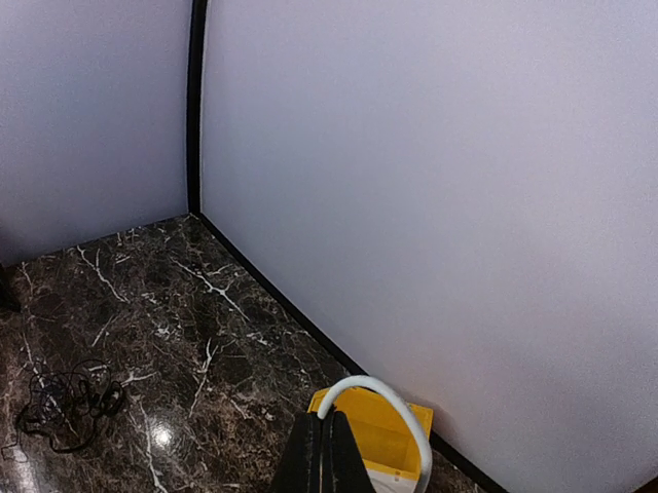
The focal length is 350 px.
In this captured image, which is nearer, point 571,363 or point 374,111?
point 571,363

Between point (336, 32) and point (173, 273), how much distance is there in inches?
23.55

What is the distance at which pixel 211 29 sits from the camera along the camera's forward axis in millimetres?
727

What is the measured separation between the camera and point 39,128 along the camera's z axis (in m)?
0.61

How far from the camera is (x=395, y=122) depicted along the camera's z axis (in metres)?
0.44

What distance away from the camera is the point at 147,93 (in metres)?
0.77

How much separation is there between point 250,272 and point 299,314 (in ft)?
0.57

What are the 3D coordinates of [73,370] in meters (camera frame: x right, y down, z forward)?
(-0.431, 0.215, 0.489)

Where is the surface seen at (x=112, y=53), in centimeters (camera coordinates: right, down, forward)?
(-49.2, -46.1, 65.2)

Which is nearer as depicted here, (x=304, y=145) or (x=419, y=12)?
(x=419, y=12)

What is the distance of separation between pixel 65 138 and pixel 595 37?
3.255 feet

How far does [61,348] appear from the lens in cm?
51.7

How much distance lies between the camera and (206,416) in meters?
0.49

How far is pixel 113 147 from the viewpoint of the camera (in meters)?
0.78

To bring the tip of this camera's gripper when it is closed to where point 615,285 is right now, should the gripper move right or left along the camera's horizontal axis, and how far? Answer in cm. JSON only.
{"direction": "right", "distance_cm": 30.9}

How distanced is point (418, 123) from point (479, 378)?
356mm

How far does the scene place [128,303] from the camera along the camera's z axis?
651mm

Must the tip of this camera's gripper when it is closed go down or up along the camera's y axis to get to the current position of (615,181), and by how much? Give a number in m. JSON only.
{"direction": "up", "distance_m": 0.117}

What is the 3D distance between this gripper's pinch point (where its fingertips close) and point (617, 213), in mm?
351

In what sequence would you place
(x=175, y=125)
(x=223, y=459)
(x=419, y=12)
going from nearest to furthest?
(x=419, y=12) < (x=223, y=459) < (x=175, y=125)

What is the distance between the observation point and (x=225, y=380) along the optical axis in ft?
1.80

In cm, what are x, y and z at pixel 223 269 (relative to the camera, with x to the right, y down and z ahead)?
(-22.0, 5.1, 79.1)

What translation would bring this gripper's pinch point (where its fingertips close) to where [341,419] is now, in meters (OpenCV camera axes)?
(0.006, -0.006, -0.008)

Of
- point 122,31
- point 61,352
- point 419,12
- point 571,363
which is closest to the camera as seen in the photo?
point 571,363

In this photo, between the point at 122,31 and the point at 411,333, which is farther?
the point at 122,31

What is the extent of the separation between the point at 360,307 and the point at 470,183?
293 mm

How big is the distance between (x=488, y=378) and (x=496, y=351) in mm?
46
